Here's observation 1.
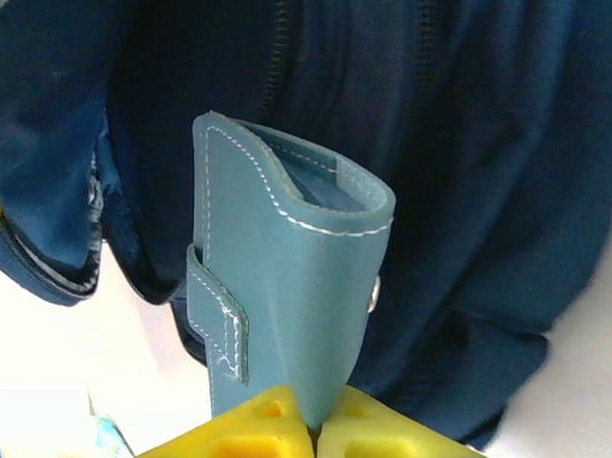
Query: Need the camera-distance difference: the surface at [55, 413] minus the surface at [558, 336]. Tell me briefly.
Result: 56.0 cm more distance.
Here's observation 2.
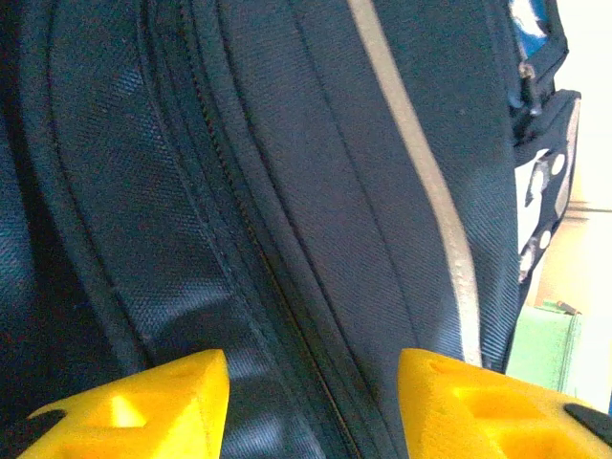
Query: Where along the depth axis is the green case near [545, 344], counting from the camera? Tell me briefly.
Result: It's 52.3 cm away.
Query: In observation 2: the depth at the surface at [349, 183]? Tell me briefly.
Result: Looks like 10.6 cm.
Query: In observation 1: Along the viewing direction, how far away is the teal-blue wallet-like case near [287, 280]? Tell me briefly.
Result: The depth is 7.4 cm.
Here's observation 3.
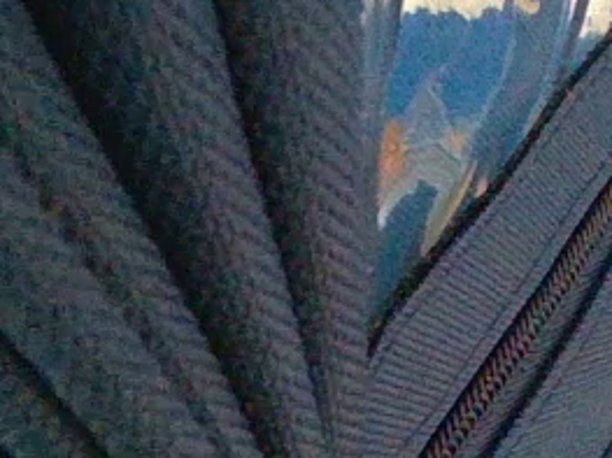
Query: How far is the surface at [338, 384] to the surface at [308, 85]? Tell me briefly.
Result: Roughly 2.4 cm.
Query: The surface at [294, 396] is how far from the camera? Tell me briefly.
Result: Maybe 6.8 cm.
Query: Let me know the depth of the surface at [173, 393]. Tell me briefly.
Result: 6.1 cm or so.
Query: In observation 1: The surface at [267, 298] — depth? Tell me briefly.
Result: Looks like 8.8 cm.
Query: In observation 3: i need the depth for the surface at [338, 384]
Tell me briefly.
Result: I'd estimate 7.2 cm.
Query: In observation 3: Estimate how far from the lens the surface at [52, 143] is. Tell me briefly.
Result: Its depth is about 5.6 cm.
